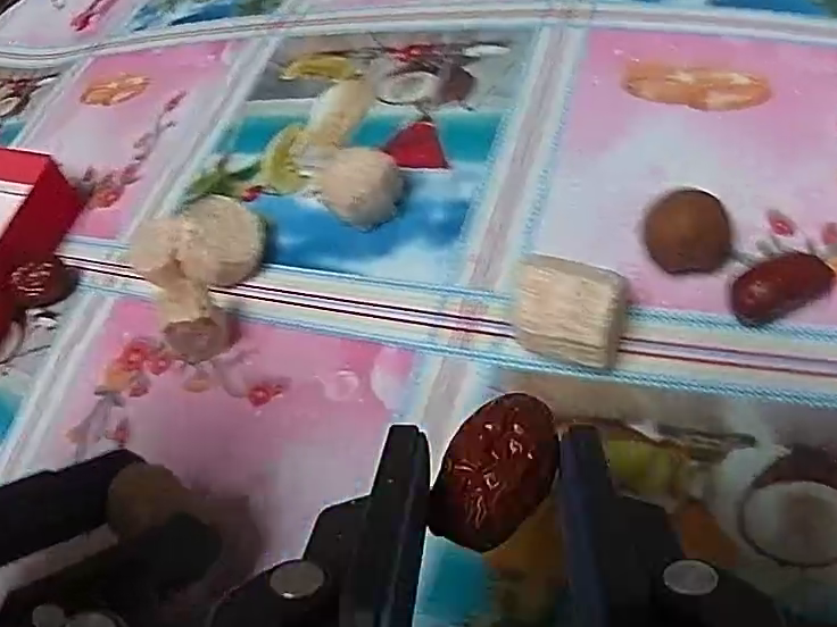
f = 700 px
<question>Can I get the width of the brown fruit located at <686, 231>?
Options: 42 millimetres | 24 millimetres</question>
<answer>24 millimetres</answer>
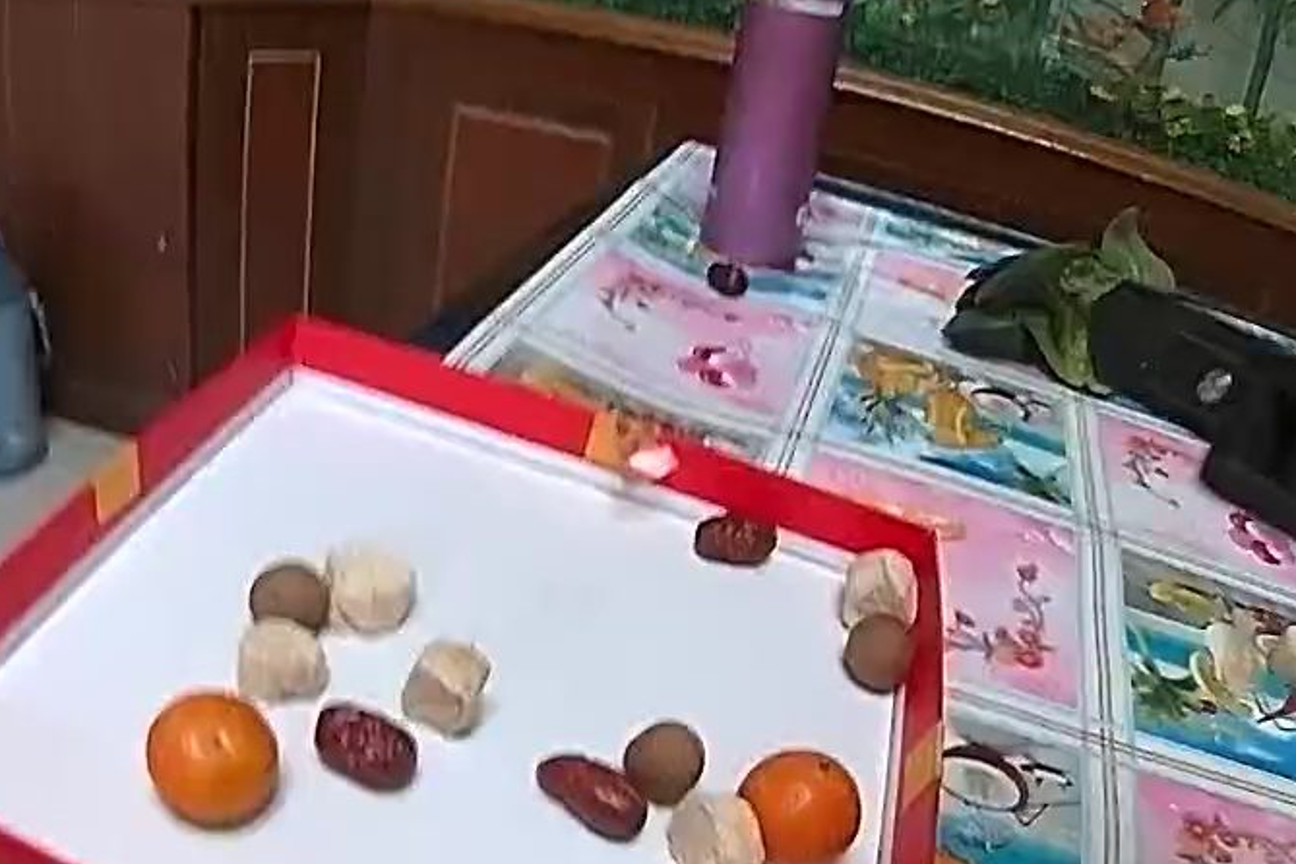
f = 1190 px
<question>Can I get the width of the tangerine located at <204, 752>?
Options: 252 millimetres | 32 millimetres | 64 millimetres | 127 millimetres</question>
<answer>32 millimetres</answer>
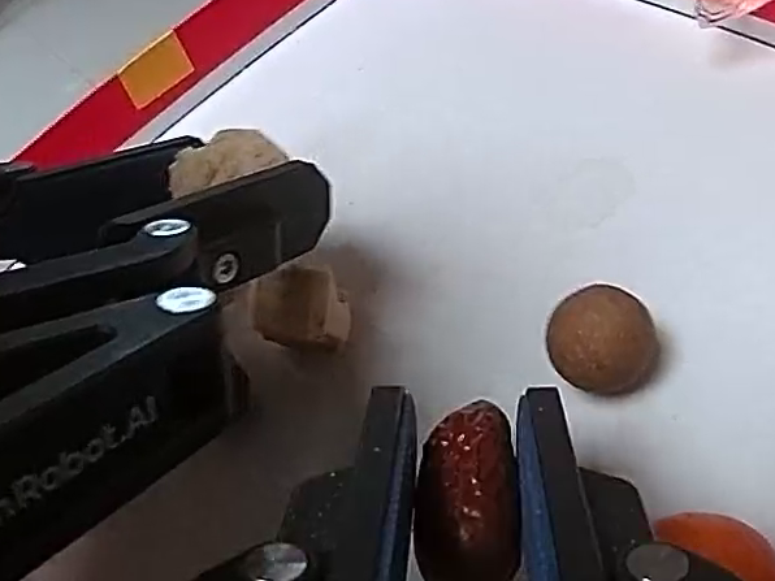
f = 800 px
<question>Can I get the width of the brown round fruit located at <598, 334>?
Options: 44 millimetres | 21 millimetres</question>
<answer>21 millimetres</answer>
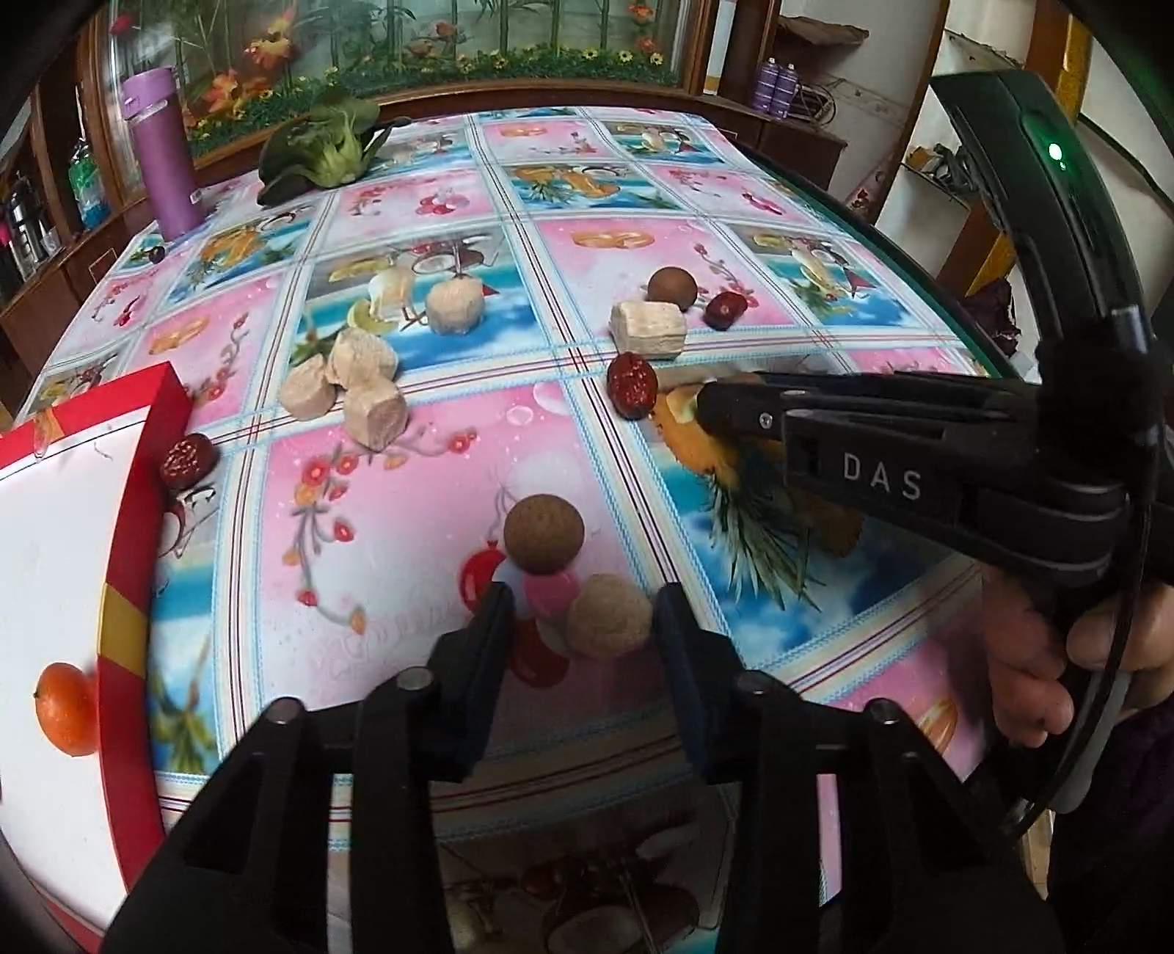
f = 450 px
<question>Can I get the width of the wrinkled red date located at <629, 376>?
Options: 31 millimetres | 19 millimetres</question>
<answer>19 millimetres</answer>
